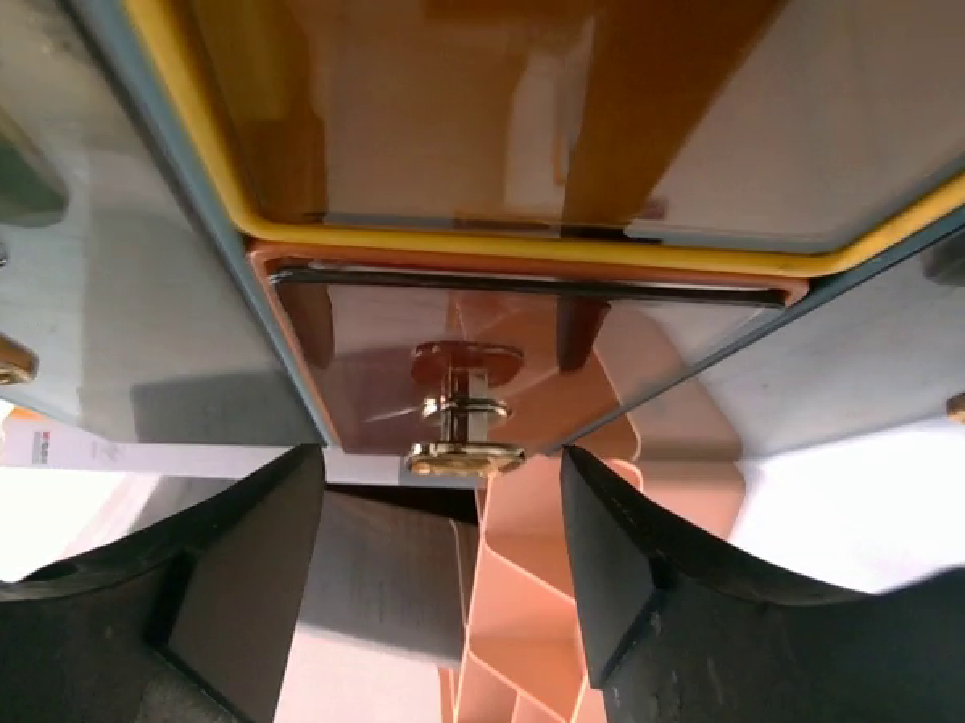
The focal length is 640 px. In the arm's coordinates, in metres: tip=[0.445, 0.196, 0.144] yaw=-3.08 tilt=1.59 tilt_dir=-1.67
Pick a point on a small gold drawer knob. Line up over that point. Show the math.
Small gold drawer knob: at (463, 458)
Going straight down, the gripper lands at: (444, 463)
Offset right in the picture: about 0.002 m
Offset up in the picture: about 0.000 m
Picture right, in the arm's axes = (cos(yaw), sin(yaw)) = (cos(-3.08), sin(-3.08)) = (-0.998, -0.062)
Picture up, in the arm's axes = (-sin(yaw), cos(yaw)) = (0.062, -0.998)
Move = offset right * picture right + offset up * picture up = 0.002 * (-0.998, -0.062) + 0.000 * (0.062, -0.998) = (-0.002, 0.000) m
Target = tip + move = (0.445, 0.196) + (-0.002, 0.000) = (0.443, 0.196) m
Distance to move = sqrt((-0.002)^2 + 0.000^2) = 0.002 m
Already lined up (within 0.02 m)? 0.002 < 0.02, so yes
